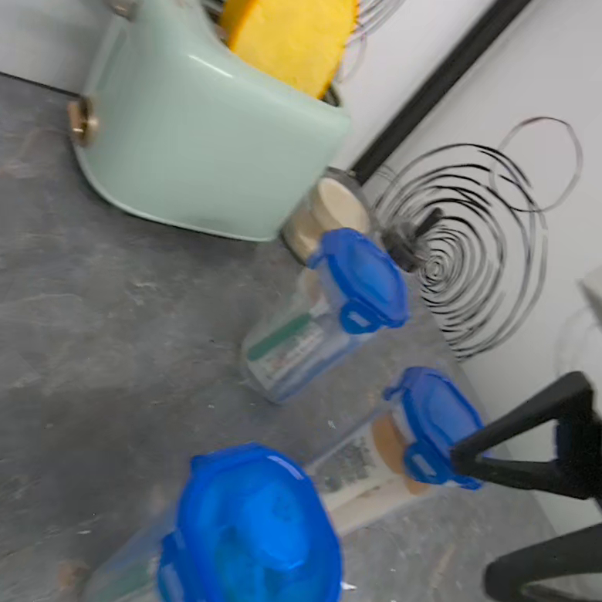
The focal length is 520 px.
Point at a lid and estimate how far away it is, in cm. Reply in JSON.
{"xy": [368, 279], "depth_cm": 40.2}
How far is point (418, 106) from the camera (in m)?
0.824
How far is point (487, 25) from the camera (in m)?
0.740
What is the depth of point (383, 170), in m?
0.903
